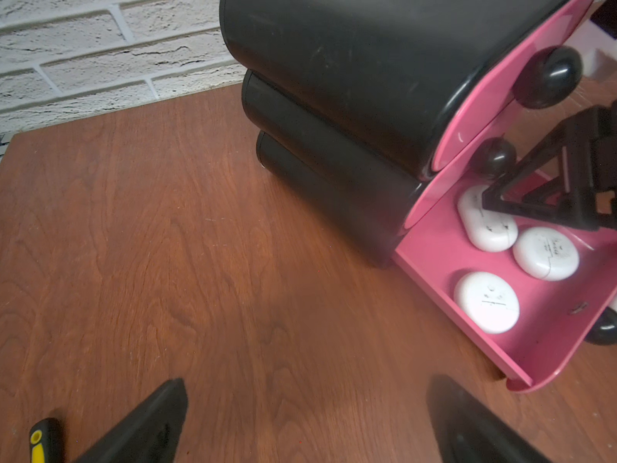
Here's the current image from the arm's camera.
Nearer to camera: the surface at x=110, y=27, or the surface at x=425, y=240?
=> The surface at x=425, y=240
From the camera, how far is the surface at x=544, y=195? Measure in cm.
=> 21.2 cm
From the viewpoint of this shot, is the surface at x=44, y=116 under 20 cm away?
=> No
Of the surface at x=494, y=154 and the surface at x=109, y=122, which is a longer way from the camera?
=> The surface at x=109, y=122
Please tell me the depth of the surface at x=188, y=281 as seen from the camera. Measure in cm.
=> 27.4 cm
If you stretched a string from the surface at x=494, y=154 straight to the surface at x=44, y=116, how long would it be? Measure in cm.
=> 66.2 cm
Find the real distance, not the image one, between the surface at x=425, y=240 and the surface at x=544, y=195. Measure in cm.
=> 9.9 cm
